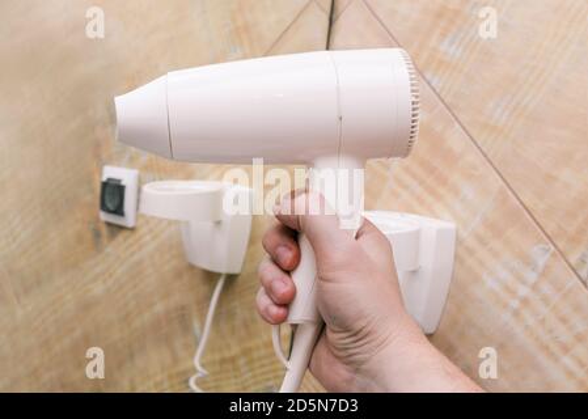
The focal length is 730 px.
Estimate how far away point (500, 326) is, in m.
0.549
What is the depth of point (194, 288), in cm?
68.5
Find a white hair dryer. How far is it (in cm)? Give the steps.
Pixel: (283, 132)
Opposite edges: (115, 101), (406, 153)
Size in the image = √((406 - 115)² + (153 - 101)²) = 296 px
Actual size ≈ 19.1 cm
Distance from the camera = focal length × actual size / size in the image = 730 × 19.1 / 296 = 47.1 cm
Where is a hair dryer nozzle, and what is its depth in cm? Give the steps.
Pixel: (144, 118)
Opposite edges: (143, 87), (147, 151)
Size in the image = √((147 - 143)² + (151 - 87)²) = 64 px
Actual size ≈ 4.2 cm
Distance from the camera = focal length × actual size / size in the image = 730 × 4.2 / 64 = 47.9 cm
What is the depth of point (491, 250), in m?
0.548
